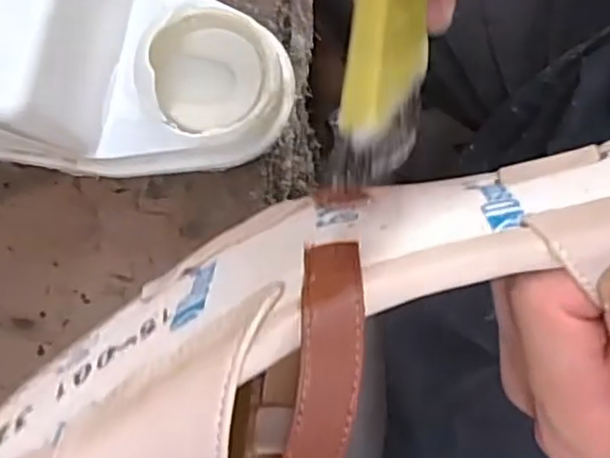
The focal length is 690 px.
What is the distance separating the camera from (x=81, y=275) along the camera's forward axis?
373 millimetres

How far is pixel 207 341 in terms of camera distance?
6.20 inches

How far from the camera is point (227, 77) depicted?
0.35 meters

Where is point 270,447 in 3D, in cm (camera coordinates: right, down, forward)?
(-0.8, 5.6, 19.0)

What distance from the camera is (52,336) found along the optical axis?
372 millimetres

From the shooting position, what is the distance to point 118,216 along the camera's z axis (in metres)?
0.37

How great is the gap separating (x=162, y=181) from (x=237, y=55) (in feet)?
0.26

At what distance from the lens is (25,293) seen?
37.5 centimetres

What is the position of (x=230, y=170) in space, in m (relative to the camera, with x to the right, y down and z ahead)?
(-0.039, -0.033, 0.369)

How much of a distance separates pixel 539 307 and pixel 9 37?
220 millimetres

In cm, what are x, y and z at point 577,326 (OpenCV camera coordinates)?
(6.3, 2.2, 15.9)

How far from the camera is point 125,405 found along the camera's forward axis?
0.509 ft

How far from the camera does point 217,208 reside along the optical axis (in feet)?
1.21

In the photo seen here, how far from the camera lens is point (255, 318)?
6.04 inches
